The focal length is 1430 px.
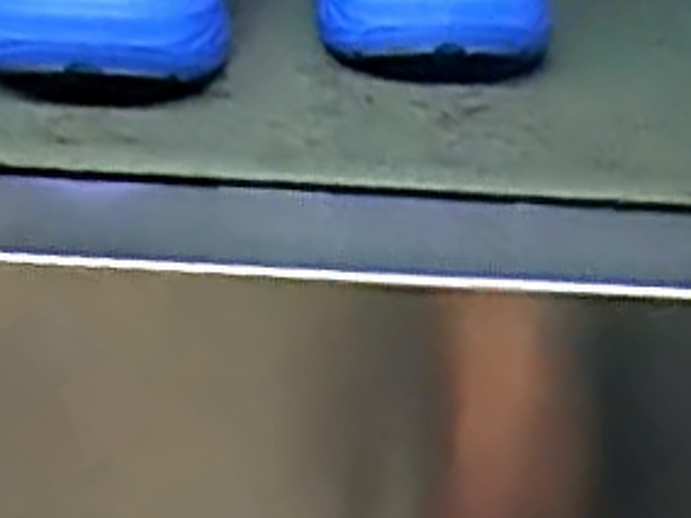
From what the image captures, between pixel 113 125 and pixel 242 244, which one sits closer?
pixel 242 244

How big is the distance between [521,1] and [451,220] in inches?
3.92

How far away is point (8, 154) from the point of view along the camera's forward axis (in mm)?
401

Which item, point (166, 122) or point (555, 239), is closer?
point (555, 239)

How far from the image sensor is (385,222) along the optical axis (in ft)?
1.245

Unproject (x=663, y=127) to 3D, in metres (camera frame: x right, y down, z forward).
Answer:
(0.099, -0.041, 0.444)

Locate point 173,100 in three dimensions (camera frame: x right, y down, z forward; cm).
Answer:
(-5.1, -4.7, 43.1)

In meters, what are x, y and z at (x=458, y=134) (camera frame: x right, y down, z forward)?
(0.034, -0.037, 0.429)

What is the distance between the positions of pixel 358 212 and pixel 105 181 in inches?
2.72

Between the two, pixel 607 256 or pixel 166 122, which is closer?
pixel 607 256

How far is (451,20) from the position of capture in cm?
44.1

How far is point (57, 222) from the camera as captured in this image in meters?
0.365

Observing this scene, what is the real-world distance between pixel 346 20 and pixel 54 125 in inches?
3.76

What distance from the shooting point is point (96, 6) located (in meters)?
0.410

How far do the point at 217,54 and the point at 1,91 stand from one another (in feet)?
0.215

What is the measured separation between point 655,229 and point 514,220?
0.038 m

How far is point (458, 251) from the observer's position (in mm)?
368

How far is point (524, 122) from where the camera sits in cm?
44.4

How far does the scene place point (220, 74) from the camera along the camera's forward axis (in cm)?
44.7

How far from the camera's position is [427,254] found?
364 mm

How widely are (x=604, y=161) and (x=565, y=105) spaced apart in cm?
4.0
